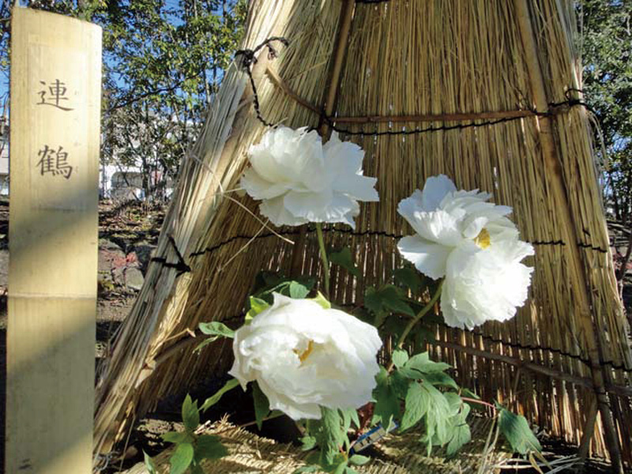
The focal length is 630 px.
From one end to the other, the white peony flower at pixel (467, 252) is roughly 17 cm.
The flower stem at pixel (418, 319) and the blue label tag at pixel (370, 438) sit about 15 cm from each other.
